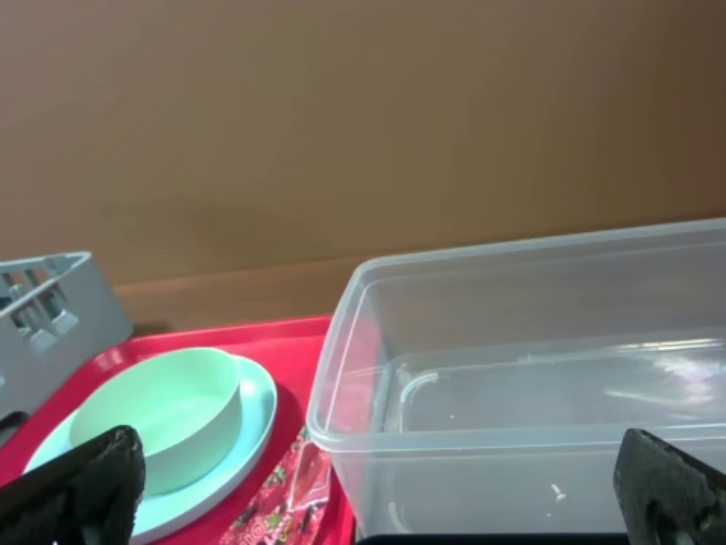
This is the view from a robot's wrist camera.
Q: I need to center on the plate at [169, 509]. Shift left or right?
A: left
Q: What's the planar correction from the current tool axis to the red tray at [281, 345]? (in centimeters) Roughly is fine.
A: left by 10 centimeters and down by 19 centimeters
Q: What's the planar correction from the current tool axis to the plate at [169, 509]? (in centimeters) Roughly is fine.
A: left by 13 centimeters and down by 19 centimeters
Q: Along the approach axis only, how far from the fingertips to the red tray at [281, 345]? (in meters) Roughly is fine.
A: 0.33 meters
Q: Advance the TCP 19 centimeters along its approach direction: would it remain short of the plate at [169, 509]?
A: nope
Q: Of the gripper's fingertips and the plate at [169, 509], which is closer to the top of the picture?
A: the gripper's fingertips
